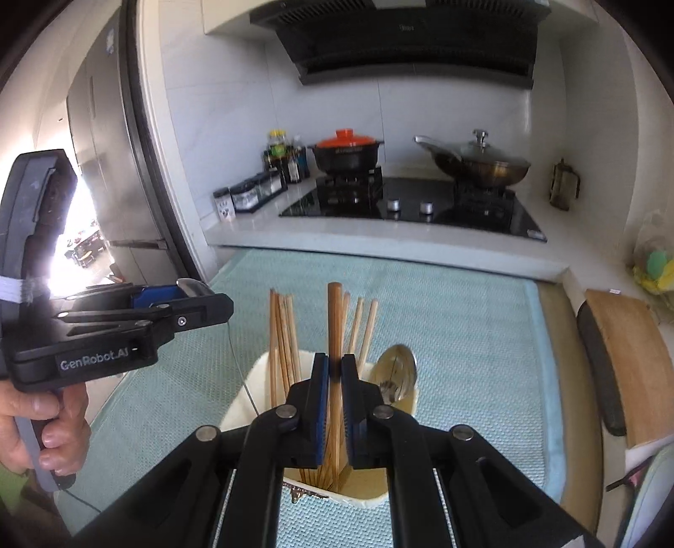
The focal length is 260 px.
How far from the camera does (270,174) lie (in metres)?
0.874

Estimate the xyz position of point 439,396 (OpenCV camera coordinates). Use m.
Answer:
(0.148, 0.144, 0.315)

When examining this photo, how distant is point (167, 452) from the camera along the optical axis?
0.275m

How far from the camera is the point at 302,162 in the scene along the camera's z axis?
1.010 meters

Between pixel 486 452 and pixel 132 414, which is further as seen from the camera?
pixel 132 414

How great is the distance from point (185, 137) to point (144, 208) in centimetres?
31.7

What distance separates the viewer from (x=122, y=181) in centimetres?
68.5

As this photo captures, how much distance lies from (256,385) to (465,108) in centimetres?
105.7

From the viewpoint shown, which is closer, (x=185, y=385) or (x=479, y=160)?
(x=185, y=385)

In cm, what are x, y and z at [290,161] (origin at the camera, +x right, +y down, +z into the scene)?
(-17.5, -54.3, 97.3)

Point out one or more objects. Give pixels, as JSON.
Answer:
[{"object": "smooth wooden chopstick", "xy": [336, 320]}]

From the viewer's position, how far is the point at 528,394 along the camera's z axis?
0.277 metres

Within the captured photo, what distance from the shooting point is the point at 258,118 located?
2.830 feet

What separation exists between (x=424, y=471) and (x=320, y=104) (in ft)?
3.822

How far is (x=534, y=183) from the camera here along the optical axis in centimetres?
72.9

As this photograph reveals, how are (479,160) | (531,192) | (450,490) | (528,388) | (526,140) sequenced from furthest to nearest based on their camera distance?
(531,192)
(526,140)
(479,160)
(528,388)
(450,490)

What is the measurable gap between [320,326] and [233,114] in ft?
2.755

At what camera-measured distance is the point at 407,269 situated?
541 millimetres
